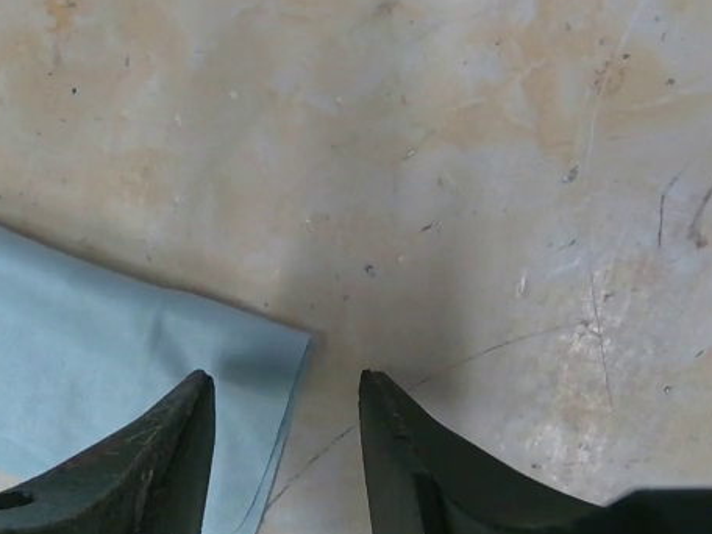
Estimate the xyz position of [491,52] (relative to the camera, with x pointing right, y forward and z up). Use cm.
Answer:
(3.0, 14.4, 4.8)

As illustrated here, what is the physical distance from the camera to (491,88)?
14.4 centimetres

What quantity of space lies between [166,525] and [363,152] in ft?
0.310

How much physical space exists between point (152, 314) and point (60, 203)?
40 mm

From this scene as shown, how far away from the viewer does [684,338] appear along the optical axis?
5.61 inches

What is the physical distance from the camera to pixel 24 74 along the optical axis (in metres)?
0.158

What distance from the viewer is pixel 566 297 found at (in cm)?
14.5

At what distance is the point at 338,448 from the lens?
154 mm

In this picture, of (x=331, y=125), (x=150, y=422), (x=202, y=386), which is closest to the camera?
(x=150, y=422)

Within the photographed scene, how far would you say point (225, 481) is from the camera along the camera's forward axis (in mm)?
158

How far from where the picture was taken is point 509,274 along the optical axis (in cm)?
14.6

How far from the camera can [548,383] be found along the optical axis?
0.147 m

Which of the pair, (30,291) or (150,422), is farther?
(30,291)

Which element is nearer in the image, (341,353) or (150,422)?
(150,422)

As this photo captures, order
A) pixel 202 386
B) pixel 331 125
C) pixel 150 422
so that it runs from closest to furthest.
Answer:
pixel 150 422 < pixel 202 386 < pixel 331 125

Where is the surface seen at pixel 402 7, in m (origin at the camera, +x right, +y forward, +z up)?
(0.010, 0.145, 0.060)

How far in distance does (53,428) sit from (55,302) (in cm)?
3.7

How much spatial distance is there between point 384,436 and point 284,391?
51 millimetres

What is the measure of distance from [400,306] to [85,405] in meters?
0.090

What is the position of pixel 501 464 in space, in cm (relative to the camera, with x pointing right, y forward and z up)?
(2.1, 9.0, -2.9)

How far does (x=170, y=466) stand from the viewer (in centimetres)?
9.2

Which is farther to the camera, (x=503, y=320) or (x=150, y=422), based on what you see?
(x=503, y=320)
